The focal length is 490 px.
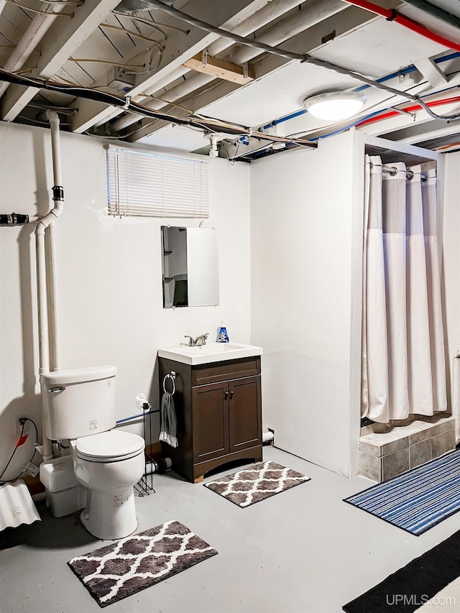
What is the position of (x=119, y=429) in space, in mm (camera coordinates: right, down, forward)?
(-806, 898, 3582)

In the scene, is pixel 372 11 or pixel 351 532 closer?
pixel 372 11

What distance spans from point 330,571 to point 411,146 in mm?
2985

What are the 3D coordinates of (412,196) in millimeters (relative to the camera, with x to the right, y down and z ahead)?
(1388, -835, 3723)

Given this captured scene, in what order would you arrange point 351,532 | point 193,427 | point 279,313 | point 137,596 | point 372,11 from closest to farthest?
point 372,11 < point 137,596 < point 351,532 < point 193,427 < point 279,313

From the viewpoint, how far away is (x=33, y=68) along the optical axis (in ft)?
7.82

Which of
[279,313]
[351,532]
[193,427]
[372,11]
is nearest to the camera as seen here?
[372,11]

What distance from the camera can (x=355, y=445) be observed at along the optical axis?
11.4 ft

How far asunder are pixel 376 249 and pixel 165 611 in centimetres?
257

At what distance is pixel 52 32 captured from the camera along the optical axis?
2.13m

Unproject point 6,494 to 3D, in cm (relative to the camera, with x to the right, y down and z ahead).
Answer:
(-137, 114, 299)

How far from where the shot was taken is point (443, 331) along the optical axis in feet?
13.2

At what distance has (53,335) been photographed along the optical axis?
3.22 m

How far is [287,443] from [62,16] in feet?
10.6

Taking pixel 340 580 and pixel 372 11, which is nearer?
pixel 372 11

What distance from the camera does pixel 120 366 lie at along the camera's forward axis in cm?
358

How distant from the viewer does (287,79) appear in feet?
8.20

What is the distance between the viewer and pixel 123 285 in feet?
11.7

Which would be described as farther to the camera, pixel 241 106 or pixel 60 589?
pixel 241 106

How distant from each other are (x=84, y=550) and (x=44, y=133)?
8.30ft

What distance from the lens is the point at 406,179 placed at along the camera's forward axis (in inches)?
148

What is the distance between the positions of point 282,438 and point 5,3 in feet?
11.0

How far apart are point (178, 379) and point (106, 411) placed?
23.0 inches
